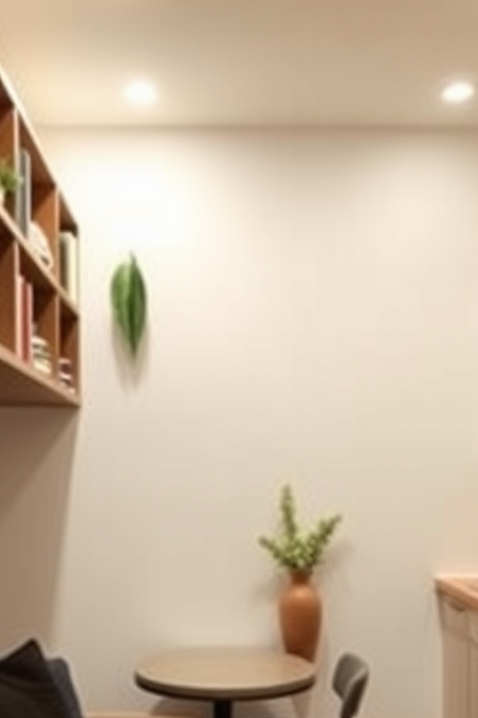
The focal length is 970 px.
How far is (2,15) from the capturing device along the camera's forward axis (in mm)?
3289

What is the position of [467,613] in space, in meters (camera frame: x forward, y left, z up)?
(3.69, -0.90, -1.00)

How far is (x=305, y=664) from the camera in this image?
3.68 meters

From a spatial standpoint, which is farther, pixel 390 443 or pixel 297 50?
pixel 390 443

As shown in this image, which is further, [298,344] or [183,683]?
[298,344]

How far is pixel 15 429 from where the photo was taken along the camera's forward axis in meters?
4.18

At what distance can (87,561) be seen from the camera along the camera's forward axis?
13.5ft

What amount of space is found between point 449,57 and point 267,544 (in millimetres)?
2027

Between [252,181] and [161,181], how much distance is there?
0.40m

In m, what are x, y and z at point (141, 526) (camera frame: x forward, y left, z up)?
(4.15, 0.43, -0.73)

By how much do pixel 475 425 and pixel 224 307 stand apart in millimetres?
1211

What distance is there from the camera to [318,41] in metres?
3.51

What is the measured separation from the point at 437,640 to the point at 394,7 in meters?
2.51

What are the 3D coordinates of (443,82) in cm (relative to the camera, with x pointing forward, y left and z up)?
(387, -78, 104)

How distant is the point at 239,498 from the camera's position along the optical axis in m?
4.16

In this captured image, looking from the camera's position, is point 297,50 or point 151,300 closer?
point 297,50

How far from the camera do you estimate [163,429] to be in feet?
13.8

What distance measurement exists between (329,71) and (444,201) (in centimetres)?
91

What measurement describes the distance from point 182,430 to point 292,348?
596 millimetres

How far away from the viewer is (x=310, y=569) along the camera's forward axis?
13.3 ft

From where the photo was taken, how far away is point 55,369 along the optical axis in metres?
3.72
